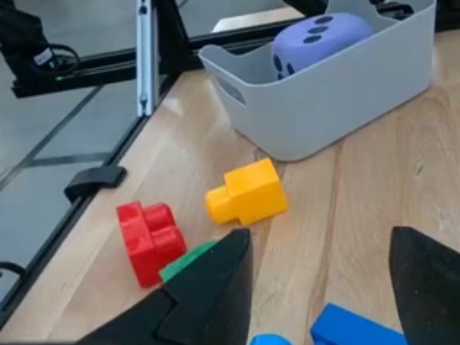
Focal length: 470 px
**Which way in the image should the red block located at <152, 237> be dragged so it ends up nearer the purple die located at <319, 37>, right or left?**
right

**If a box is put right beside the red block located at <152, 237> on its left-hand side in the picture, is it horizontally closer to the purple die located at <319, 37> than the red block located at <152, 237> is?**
no

